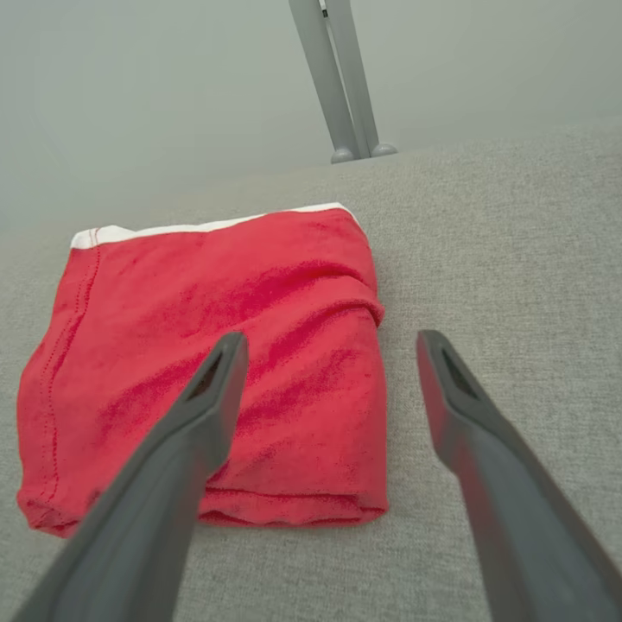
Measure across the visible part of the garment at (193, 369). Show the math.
True size ≈ 16.5 cm
Edge pixels: (22, 377), (381, 362)
Size in the image = sqrt((381 - 22)^2 + (377 - 362)^2) = 359 px
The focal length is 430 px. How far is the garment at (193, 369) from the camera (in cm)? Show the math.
Distance from the camera = focal length * true size / size in the image = 430 * 16.5 / 359 = 19.8 cm
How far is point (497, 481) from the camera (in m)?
0.069
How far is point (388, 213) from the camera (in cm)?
29.6
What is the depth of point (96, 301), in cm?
22.5
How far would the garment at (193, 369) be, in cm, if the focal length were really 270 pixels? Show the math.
Distance from the camera = focal length * true size / size in the image = 270 * 16.5 / 359 = 12.4 cm
